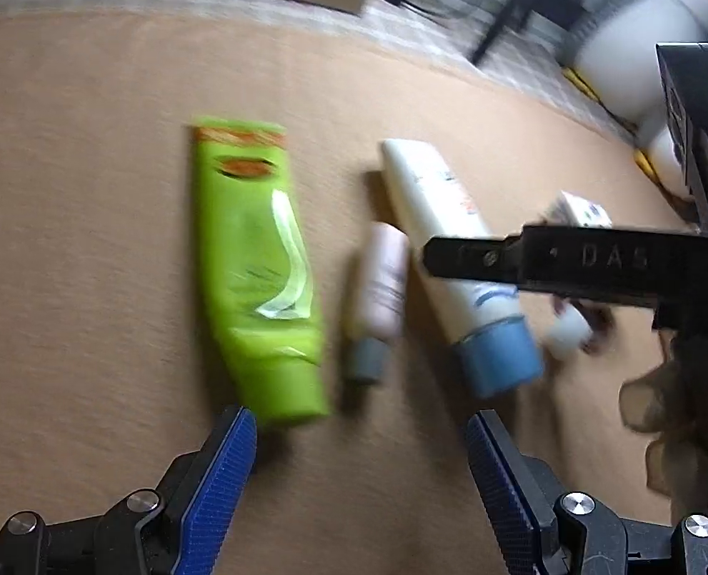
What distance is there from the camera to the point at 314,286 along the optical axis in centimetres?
19.6

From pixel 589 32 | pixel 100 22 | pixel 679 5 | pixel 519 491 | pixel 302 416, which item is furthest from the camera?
pixel 589 32

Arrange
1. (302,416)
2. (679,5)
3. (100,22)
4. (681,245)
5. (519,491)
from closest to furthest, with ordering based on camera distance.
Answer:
(519,491) → (681,245) → (302,416) → (100,22) → (679,5)

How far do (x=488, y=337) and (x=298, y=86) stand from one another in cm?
18.6

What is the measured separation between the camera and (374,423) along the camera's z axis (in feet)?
0.586

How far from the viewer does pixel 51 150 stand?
0.553 feet

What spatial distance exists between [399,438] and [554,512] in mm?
113

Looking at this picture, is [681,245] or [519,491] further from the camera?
[681,245]

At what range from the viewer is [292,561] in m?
0.141

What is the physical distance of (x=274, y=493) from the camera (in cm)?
15.0

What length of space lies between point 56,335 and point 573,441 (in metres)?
0.261

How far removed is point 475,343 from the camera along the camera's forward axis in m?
0.178

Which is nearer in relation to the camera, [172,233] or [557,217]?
[172,233]

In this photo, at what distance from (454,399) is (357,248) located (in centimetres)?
8.6

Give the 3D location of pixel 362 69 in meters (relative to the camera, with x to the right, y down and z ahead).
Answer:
(0.006, -0.155, 0.285)

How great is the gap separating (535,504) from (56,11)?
0.357 metres

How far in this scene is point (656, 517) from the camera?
0.721ft

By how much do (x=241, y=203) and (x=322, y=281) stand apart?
0.051m

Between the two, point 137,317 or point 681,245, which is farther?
point 137,317

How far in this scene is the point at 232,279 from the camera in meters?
0.167

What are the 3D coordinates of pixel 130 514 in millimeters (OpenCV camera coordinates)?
(-42, 43, 67)

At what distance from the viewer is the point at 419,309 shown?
213mm

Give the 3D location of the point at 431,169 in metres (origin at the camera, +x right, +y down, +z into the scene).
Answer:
(0.040, -0.061, 0.221)
